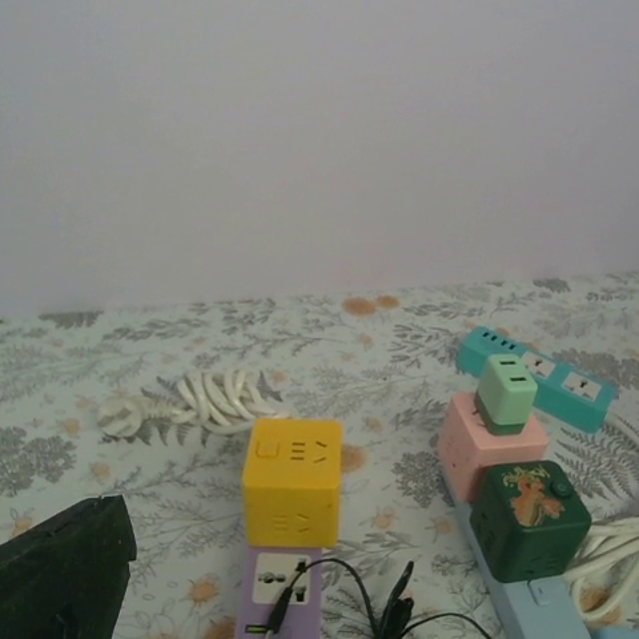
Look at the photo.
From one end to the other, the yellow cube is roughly 80 mm.
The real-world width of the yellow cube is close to 57 mm.
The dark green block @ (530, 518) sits 356 mm from the camera.
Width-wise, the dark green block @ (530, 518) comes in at 77 mm.
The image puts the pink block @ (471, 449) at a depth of 409 mm.
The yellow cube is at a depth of 350 mm.
